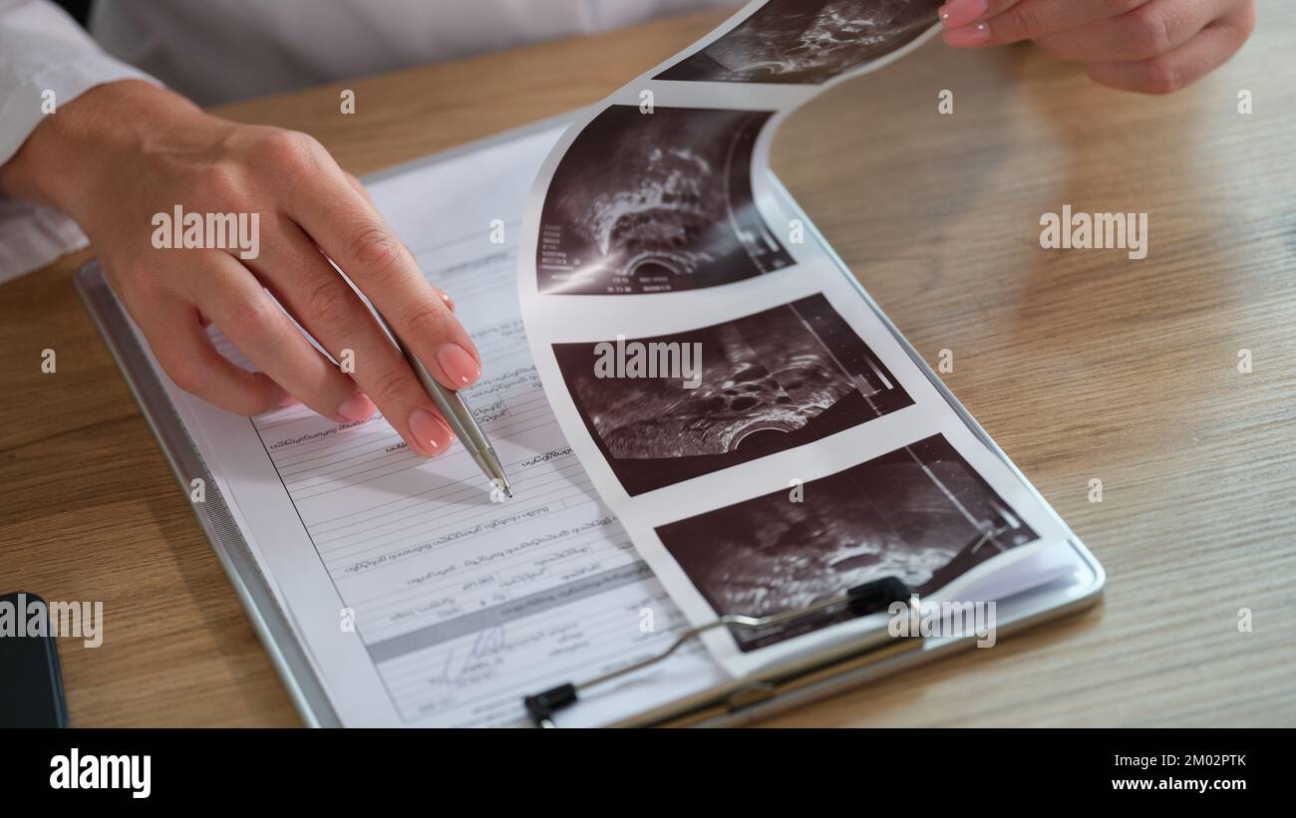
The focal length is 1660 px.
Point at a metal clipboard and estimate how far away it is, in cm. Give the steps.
Pixel: (682, 709)
Opposite edges: (161, 445), (1094, 601)
Apparent size = √((1094 - 161)² + (601 - 445)²) = 946 px
Actual size ≈ 27.2 cm
Distance = focal length · actual size / apparent size = 1660 · 27.2 / 946 = 47.7 cm
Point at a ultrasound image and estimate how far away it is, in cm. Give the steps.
Pixel: (846, 536)
Opposite edges: (686, 572), (1002, 500)
Apparent size = √((1002 - 686)² + (572 - 500)²) = 324 px
Actual size ≈ 9.6 cm
Distance = focal length · actual size / apparent size = 1660 · 9.6 / 324 = 49.2 cm
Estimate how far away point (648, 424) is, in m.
0.534
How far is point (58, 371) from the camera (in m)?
0.585
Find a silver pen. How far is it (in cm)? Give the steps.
Pixel: (457, 415)
Opposite edges: (375, 311), (512, 494)
Apparent size = √((512 - 375)² + (494 - 311)²) = 229 px
Actual size ≈ 7.3 cm
Distance = focal length · actual size / apparent size = 1660 · 7.3 / 229 = 52.9 cm
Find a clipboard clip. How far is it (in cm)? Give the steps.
Pixel: (849, 600)
Opposite edges: (526, 704), (903, 584)
Apparent size = √((903 - 526)² + (704 - 584)²) = 396 px
Actual size ≈ 11.2 cm
Distance = focal length · actual size / apparent size = 1660 · 11.2 / 396 = 46.9 cm
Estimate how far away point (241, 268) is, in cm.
55.2
